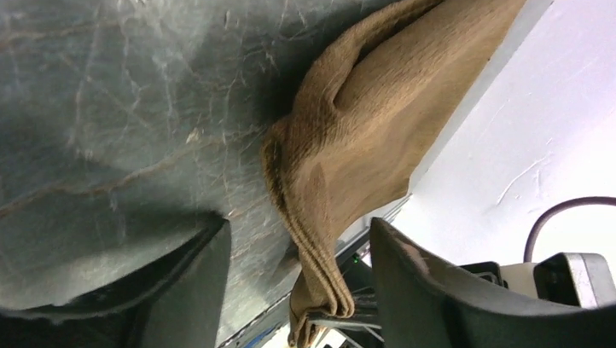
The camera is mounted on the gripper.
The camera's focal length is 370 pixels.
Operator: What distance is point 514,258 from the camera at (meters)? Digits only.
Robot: 0.689
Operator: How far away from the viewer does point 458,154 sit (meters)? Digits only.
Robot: 0.703
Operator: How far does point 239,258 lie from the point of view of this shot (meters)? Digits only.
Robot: 0.195
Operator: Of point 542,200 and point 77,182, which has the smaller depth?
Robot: point 77,182
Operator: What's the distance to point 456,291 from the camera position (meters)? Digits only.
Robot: 0.077
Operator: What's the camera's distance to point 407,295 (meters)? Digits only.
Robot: 0.091
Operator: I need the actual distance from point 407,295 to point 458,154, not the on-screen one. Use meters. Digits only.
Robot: 0.668
